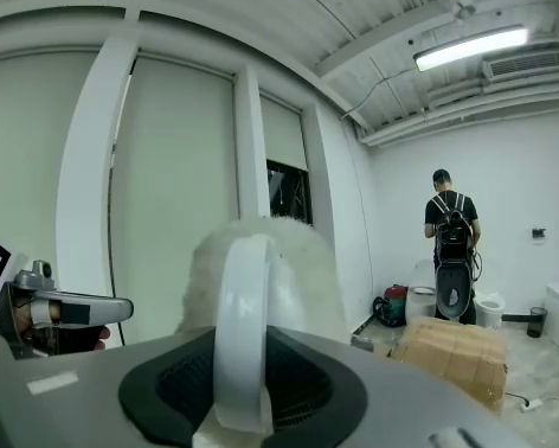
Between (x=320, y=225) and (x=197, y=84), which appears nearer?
(x=197, y=84)

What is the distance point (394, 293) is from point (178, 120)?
300.5 centimetres

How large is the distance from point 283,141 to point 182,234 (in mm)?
1266

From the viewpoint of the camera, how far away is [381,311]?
7.152 ft

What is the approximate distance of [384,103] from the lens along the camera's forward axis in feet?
7.065

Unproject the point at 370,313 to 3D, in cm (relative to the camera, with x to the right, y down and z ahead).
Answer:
(125.0, 115.7, 214.7)

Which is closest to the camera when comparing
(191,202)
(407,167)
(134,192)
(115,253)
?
(115,253)

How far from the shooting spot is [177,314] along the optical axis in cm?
83.7

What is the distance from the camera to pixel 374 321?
212.4 cm

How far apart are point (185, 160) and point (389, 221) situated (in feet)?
8.924

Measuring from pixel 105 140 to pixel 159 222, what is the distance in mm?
506

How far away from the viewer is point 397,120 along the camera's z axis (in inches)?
97.38

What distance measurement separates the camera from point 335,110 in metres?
2.142

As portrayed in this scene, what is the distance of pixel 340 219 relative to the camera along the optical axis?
174.6cm

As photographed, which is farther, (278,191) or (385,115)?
(385,115)

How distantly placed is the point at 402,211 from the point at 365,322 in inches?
63.65

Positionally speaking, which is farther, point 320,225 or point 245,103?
point 320,225

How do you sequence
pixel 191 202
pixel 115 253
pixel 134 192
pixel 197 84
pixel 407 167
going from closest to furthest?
pixel 115 253, pixel 134 192, pixel 191 202, pixel 197 84, pixel 407 167

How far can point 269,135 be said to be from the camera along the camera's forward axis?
60.75 inches

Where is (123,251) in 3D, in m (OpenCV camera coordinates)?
(-0.796, 0.128, 0.705)

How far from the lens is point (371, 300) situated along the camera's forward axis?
218.2cm

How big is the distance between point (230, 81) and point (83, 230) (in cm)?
157.0

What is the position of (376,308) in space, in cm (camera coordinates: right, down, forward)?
(137.9, 113.5, 223.2)
